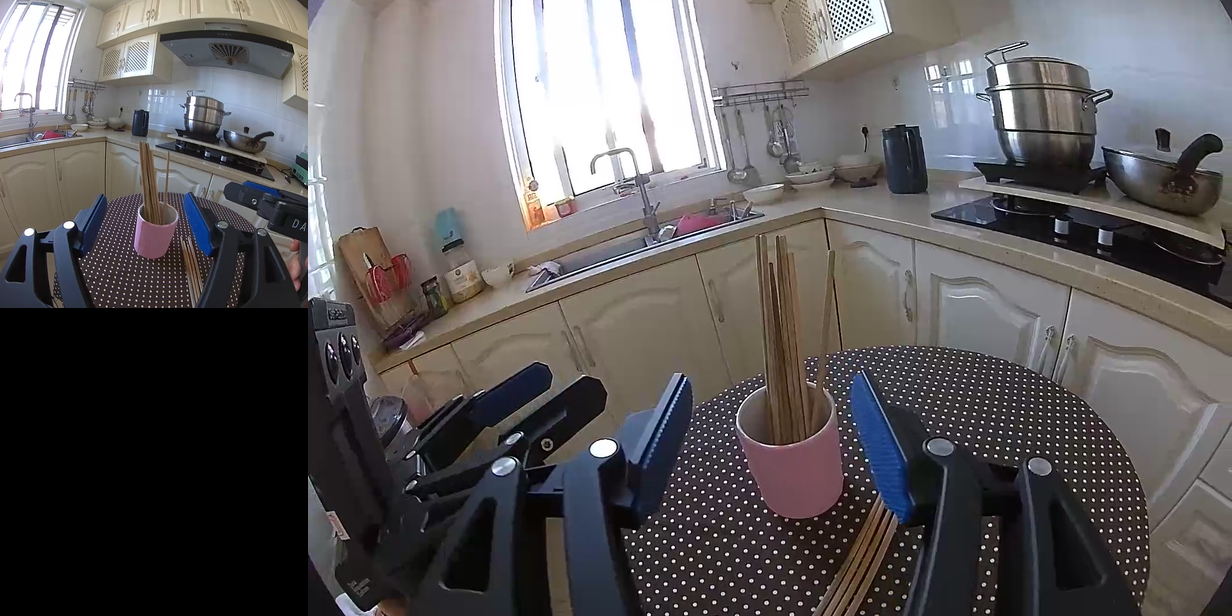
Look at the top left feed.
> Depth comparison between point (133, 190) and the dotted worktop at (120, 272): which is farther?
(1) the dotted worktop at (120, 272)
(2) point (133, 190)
2
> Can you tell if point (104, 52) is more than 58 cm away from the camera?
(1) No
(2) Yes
2
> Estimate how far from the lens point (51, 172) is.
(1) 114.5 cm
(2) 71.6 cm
2
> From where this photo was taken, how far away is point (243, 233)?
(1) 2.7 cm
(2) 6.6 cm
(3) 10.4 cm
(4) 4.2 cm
2
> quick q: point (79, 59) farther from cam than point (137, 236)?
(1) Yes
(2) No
1
